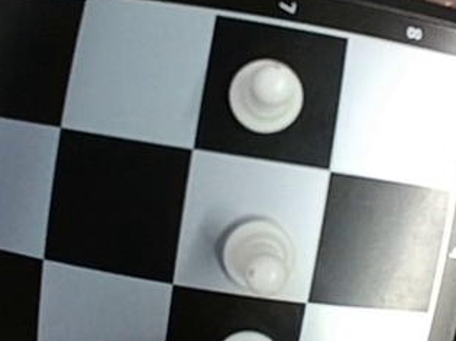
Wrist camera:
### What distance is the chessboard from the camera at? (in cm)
about 10.6 centimetres

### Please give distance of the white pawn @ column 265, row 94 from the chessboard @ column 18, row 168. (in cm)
about 6.0 centimetres

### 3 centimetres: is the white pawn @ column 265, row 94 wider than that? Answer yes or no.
no

